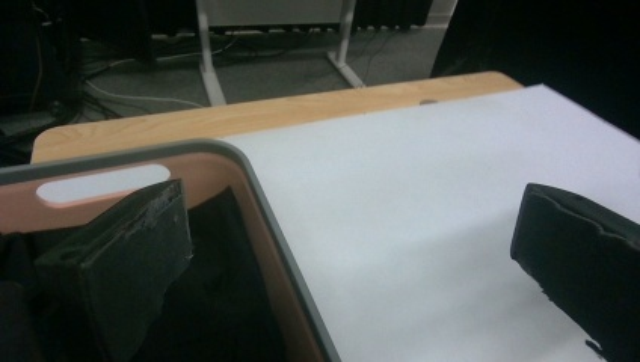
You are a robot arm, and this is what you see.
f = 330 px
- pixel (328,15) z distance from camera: 172.5 cm
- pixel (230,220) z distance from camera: 25.5 cm
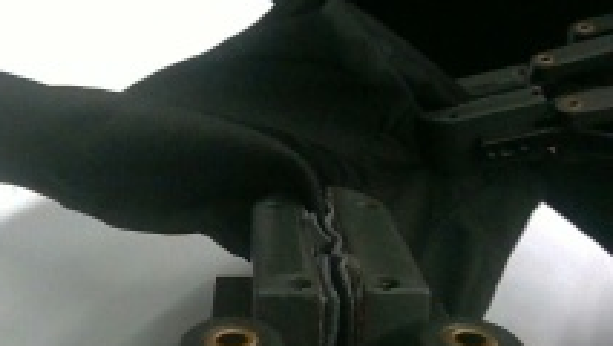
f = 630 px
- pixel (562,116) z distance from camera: 20.6 cm
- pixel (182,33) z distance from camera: 39.8 cm
